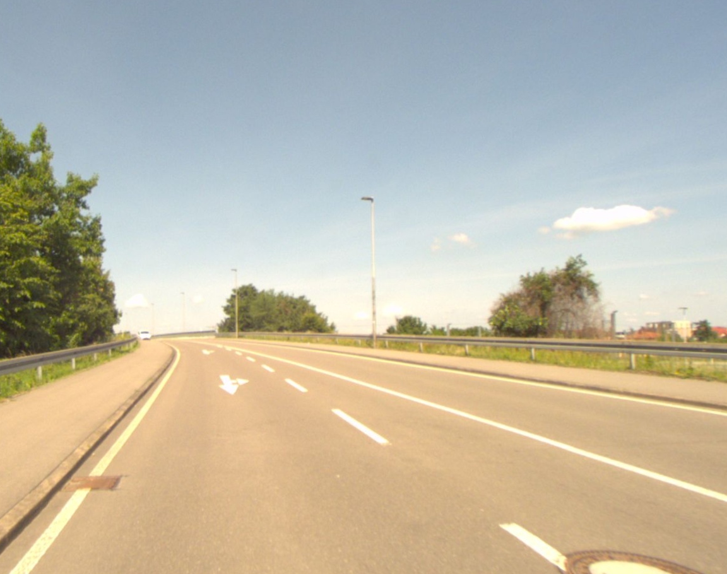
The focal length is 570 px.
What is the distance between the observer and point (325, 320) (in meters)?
57.8

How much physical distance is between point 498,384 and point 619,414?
15.7 feet

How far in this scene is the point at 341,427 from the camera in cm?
912

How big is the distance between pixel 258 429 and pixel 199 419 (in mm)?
1445

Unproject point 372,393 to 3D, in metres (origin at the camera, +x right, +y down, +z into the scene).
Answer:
(0.05, 2.47, 13.62)

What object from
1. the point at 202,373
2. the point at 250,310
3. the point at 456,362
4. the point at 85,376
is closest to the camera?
the point at 85,376

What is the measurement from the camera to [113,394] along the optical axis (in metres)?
12.2

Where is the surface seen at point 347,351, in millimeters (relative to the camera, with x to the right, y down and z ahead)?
(-1176, 3400, 30618)

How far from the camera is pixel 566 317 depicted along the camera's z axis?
25.5 m

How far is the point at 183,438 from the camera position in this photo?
8137mm

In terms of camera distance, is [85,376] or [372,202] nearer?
[85,376]

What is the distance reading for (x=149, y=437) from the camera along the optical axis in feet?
26.5

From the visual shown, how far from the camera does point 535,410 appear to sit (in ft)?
36.5

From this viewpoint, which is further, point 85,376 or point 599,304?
point 599,304

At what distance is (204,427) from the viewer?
29.5 feet

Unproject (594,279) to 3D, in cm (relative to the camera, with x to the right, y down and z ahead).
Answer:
(833, -15, 2513)

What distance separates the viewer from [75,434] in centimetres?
764

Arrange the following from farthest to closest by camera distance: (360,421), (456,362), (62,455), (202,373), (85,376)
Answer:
1. (456,362)
2. (202,373)
3. (85,376)
4. (360,421)
5. (62,455)

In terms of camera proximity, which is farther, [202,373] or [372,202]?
[372,202]

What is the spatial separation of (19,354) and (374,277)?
1890 centimetres

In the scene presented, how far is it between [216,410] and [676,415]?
7.70m

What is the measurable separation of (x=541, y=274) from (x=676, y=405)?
15.2m

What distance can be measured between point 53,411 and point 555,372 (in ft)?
43.8
